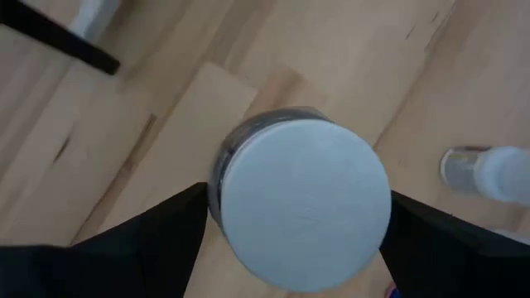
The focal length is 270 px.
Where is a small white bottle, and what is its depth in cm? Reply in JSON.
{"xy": [486, 170], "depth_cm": 16.7}
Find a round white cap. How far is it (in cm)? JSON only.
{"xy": [306, 189], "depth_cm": 7.4}
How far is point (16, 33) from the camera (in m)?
0.170
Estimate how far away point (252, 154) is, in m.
0.072
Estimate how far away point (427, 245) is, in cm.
7.2
